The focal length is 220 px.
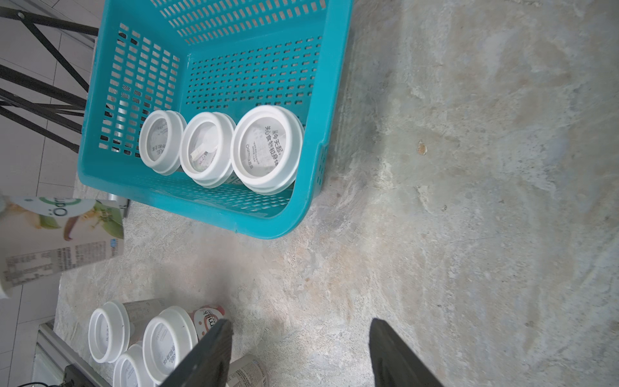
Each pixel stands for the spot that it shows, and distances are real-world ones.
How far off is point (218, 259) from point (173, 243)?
11.0cm

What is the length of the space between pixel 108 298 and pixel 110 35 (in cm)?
44.3

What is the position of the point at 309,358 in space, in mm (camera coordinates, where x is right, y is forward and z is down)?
(9, 236, 157)

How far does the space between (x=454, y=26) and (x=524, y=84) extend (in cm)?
7.7

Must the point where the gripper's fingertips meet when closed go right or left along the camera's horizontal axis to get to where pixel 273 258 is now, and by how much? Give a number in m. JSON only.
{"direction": "left", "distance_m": 0.034}

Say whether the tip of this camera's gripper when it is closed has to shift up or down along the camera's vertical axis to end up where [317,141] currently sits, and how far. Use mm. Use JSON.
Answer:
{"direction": "up", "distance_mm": 86}

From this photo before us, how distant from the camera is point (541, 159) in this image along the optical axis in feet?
0.542

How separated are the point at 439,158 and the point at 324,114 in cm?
12.7

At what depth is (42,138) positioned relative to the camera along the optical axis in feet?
1.805

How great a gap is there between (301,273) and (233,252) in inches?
4.19

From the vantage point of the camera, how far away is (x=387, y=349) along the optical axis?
3.06 inches

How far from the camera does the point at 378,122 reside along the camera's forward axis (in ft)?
0.734

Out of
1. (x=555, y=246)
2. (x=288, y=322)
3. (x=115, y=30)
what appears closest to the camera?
(x=555, y=246)

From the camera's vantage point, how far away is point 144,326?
30.8cm

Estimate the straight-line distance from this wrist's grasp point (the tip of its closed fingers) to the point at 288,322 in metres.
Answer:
0.175

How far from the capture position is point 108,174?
291 mm

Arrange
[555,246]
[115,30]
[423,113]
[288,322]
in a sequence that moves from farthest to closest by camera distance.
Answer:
1. [115,30]
2. [288,322]
3. [423,113]
4. [555,246]

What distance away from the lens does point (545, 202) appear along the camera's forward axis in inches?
6.38

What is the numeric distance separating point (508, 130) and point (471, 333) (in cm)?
15.6

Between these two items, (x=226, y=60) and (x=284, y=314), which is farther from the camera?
(x=226, y=60)

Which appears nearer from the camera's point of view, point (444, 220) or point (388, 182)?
point (444, 220)

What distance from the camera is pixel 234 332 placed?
28.5 centimetres

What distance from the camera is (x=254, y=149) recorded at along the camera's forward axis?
199 mm

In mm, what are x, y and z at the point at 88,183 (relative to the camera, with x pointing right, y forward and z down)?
(-274, 279, -24)

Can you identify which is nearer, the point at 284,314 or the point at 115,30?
the point at 284,314

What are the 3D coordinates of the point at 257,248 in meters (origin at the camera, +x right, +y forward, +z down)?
(-0.056, 0.280, 0.055)

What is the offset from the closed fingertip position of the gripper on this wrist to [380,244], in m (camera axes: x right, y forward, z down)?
(0.077, 0.117, -0.013)
